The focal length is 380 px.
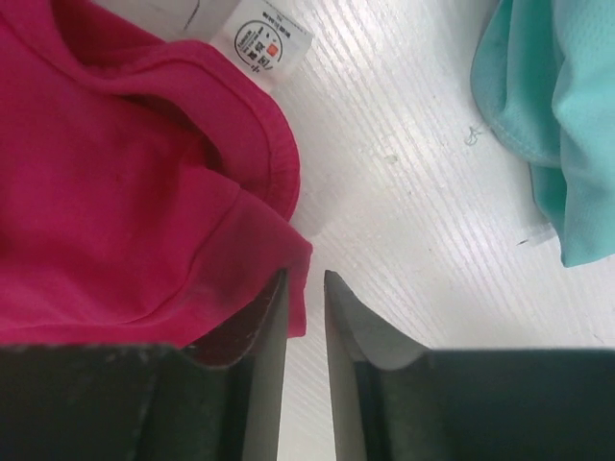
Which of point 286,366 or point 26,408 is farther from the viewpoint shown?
point 286,366

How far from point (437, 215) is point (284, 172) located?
0.075 m

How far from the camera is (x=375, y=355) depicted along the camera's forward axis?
0.070 meters

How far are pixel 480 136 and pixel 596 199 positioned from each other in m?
0.047

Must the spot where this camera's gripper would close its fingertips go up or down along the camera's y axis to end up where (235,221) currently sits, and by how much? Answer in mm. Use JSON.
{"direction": "up", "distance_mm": 20}

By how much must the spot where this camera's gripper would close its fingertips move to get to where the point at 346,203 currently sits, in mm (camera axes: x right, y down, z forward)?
(18, -28, 12)

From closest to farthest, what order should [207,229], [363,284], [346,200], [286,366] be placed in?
1. [207,229]
2. [346,200]
3. [363,284]
4. [286,366]

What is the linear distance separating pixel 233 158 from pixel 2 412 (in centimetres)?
10.8

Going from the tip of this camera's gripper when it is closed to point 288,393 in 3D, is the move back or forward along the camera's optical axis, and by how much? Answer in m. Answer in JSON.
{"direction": "forward", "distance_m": 0.067}

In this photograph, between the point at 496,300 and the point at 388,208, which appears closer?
the point at 388,208

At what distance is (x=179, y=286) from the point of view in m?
0.138

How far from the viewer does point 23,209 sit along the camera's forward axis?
0.129 metres

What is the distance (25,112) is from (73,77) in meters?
0.020

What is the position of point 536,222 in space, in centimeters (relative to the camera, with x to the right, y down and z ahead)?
(10.9, -0.3, 17.7)

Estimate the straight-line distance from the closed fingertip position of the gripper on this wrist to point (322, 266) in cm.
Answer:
2.7

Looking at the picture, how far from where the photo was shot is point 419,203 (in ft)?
0.542

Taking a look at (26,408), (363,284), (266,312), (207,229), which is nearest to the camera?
(26,408)

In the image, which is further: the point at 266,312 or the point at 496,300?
the point at 496,300

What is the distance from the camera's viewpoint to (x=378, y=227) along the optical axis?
0.554 ft

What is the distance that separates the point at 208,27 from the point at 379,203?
93 mm

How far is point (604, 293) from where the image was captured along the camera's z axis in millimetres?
204

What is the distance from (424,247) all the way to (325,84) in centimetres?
8.8

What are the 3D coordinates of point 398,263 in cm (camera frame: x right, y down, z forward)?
(4.3, 1.7, 18.0)

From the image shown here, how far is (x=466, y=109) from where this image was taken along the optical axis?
148mm

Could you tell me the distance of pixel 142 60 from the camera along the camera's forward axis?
0.373 feet

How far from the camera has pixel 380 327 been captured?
0.090 m

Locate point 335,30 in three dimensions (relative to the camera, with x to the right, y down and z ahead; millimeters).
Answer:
(10, -68, 130)
